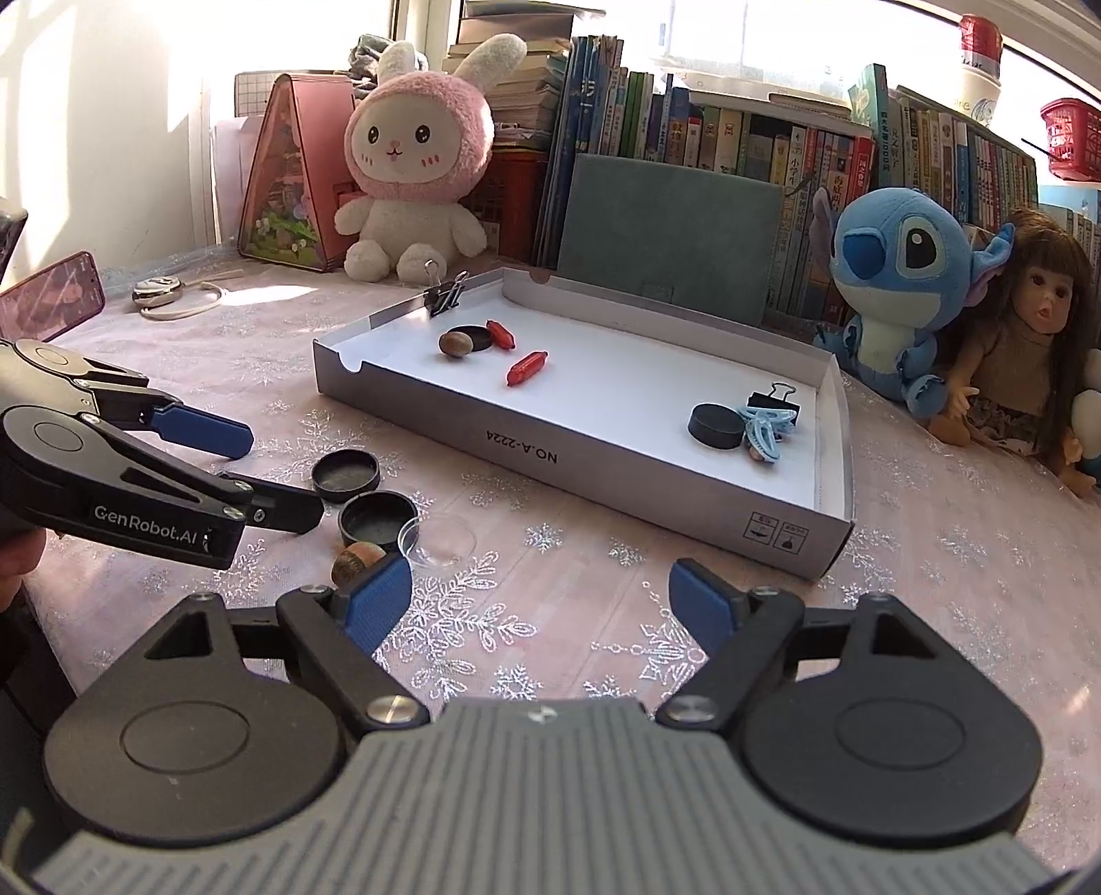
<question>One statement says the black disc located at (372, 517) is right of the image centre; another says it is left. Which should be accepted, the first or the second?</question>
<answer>the second</answer>
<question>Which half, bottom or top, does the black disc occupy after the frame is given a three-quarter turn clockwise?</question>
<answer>bottom</answer>
